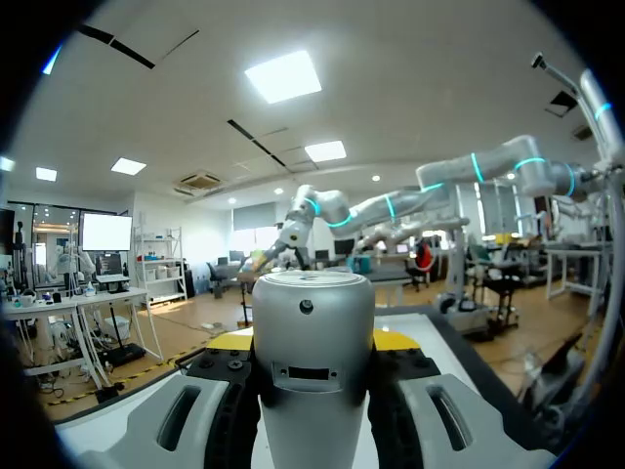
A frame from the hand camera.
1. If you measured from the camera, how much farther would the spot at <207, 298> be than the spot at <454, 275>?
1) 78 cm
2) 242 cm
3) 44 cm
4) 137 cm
2
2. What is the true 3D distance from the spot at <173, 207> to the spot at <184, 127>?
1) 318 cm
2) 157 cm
1
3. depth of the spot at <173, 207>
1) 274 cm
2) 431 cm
2
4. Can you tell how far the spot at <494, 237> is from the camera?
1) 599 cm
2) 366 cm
2
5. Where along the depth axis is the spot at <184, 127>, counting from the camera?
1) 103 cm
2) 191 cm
2
